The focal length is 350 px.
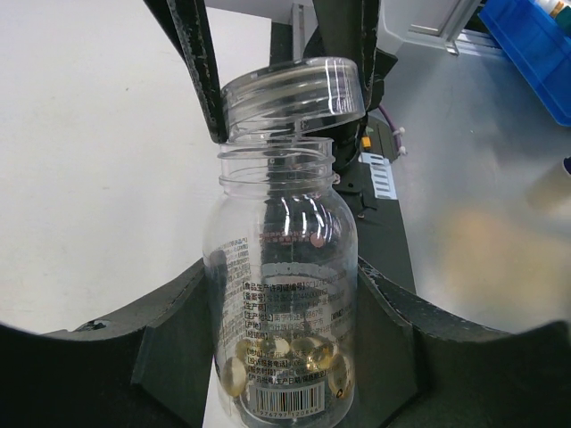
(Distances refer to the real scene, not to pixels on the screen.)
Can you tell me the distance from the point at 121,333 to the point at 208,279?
4.9 centimetres

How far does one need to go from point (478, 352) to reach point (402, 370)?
3.2 cm

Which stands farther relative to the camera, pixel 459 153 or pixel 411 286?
pixel 459 153

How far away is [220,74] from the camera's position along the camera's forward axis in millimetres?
490

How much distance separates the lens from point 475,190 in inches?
18.56

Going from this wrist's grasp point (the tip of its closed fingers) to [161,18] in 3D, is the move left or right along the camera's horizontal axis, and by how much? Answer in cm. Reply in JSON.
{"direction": "left", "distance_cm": 4.0}

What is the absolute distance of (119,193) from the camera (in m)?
0.37

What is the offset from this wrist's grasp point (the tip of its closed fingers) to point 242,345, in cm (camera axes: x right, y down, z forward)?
(-1.2, 2.1, -4.3)

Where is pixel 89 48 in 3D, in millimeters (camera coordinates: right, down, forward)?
(-265, -229, 464)

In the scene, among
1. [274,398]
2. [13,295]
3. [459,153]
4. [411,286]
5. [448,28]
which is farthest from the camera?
[448,28]

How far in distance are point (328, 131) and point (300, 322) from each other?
35.5cm

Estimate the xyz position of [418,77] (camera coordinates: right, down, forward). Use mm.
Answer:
(219, -238, 581)

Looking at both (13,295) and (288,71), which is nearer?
(288,71)

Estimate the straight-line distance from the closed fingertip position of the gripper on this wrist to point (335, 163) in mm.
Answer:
302

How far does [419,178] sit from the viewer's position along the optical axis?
0.46 metres

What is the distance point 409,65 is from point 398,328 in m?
0.62

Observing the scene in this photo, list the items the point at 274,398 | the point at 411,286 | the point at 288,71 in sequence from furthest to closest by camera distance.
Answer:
the point at 411,286
the point at 274,398
the point at 288,71

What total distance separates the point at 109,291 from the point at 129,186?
115 mm

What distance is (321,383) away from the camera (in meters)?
0.11

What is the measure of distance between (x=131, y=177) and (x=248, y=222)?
12.76 inches

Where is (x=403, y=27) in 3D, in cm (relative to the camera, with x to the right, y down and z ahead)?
(10.9, -18.0, 32.4)

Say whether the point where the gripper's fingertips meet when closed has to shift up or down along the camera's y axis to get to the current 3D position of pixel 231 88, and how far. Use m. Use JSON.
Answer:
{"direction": "up", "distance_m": 0.052}

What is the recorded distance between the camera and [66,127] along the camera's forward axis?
15.51 inches

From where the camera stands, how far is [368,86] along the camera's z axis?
4.23 inches

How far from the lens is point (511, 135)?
550mm

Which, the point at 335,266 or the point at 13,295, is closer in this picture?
the point at 335,266

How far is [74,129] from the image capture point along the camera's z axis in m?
0.40
